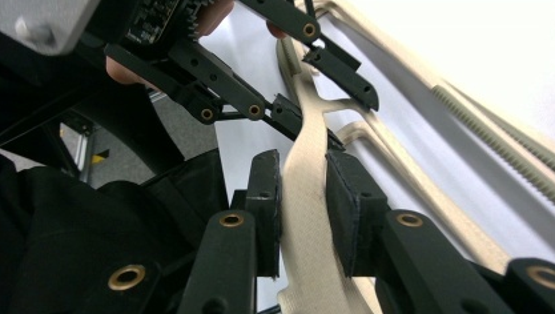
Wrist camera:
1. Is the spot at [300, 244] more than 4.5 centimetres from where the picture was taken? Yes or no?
yes
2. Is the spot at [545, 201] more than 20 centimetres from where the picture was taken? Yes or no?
no
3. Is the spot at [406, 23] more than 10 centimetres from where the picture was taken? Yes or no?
yes
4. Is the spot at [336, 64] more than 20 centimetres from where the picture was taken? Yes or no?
no
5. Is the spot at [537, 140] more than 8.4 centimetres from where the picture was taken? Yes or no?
yes
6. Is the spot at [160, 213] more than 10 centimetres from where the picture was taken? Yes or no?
yes
